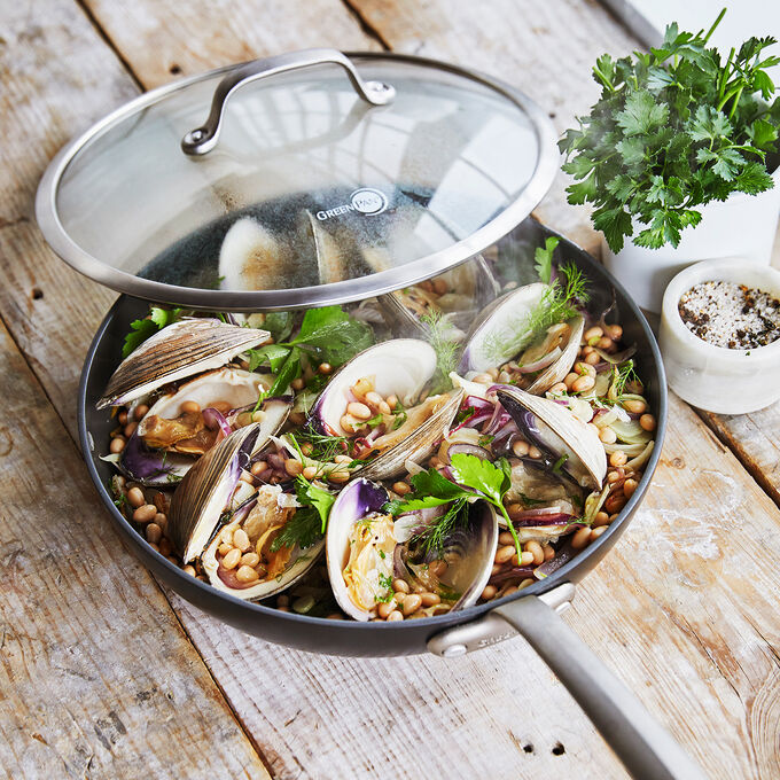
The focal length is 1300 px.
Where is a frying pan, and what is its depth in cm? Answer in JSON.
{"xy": [468, 622], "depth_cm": 59.9}
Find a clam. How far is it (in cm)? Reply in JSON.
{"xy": [233, 513], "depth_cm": 65.9}
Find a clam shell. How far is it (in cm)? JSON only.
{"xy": [178, 357], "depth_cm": 67.9}
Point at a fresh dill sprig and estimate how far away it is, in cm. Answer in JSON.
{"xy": [541, 314], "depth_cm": 72.0}
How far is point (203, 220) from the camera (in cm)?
67.0
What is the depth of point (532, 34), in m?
0.923
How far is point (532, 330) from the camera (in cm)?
72.6
